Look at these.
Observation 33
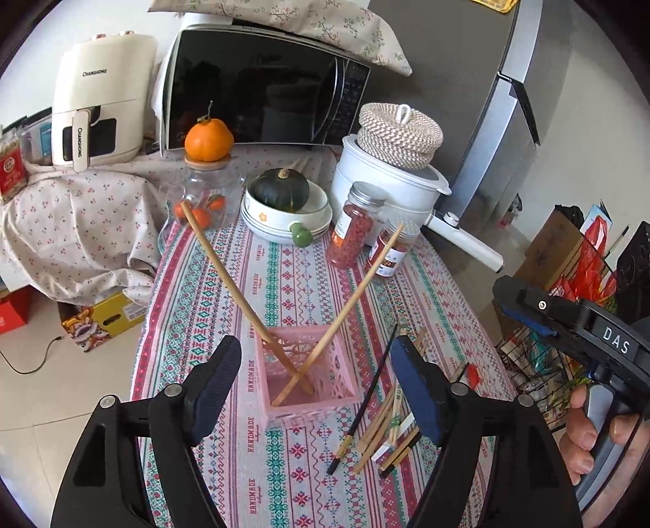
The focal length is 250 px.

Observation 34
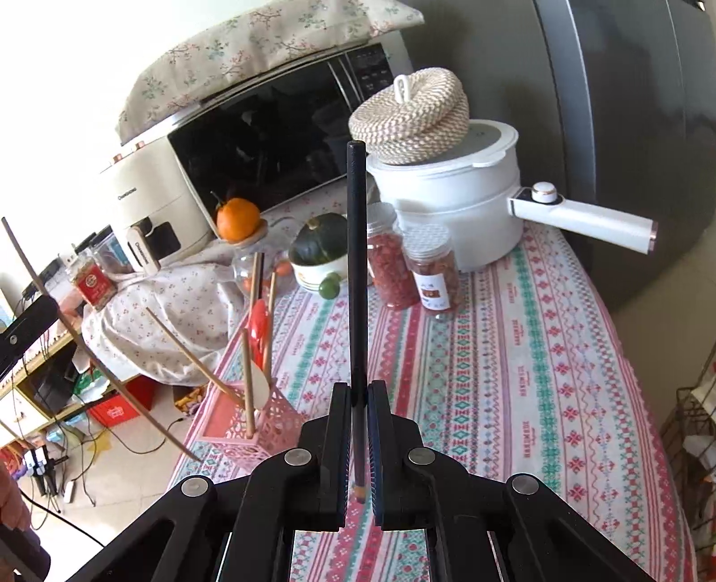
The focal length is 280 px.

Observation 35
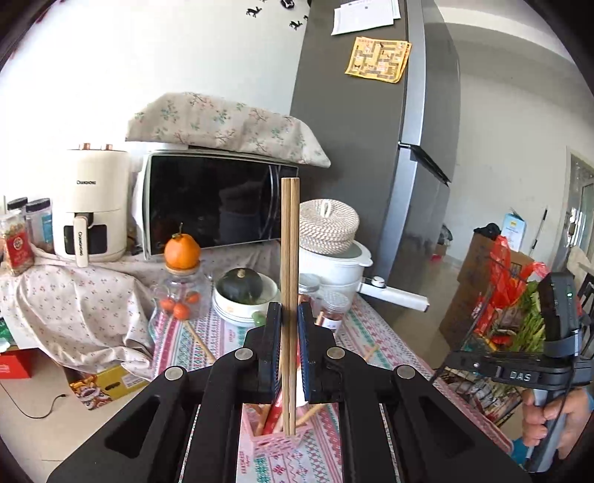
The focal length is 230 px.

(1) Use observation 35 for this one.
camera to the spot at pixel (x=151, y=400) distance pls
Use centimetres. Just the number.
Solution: 5.0
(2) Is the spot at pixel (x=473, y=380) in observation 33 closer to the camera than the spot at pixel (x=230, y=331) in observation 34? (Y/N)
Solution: Y
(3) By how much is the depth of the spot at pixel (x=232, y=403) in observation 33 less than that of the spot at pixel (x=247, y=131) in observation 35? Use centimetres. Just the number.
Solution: 28.5
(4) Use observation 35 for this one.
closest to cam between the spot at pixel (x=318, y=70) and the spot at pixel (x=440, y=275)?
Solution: spot at pixel (x=318, y=70)
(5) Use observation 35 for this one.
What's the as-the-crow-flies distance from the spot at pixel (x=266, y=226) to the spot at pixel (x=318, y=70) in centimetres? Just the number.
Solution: 74.9
